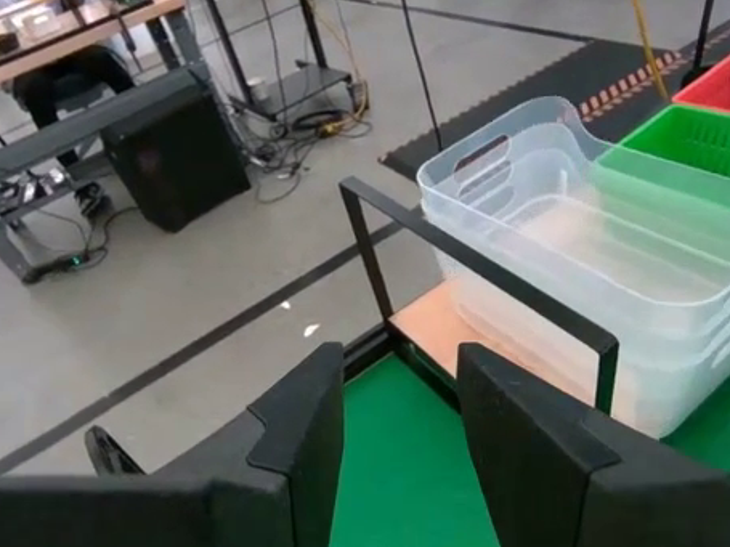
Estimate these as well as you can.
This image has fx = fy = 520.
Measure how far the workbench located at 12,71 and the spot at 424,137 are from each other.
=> 1.84 meters.
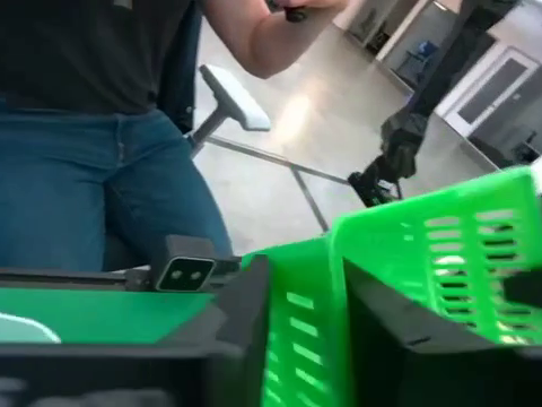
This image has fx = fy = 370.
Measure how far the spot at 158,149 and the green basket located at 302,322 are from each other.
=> 0.67 meters.
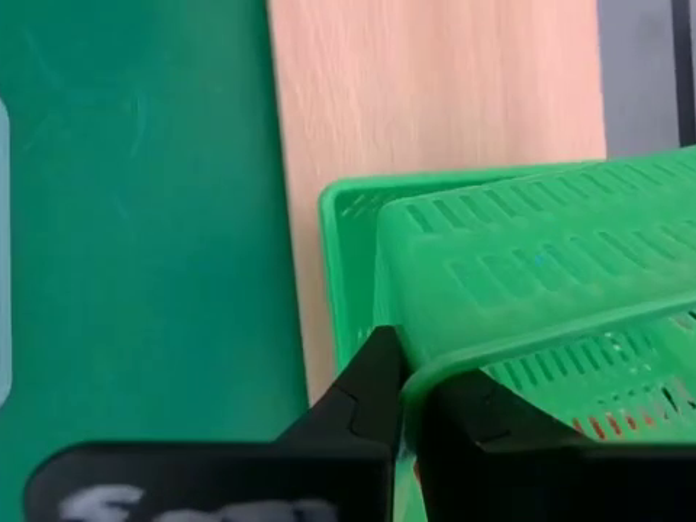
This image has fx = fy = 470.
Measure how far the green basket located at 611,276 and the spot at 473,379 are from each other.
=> 0.04 meters.
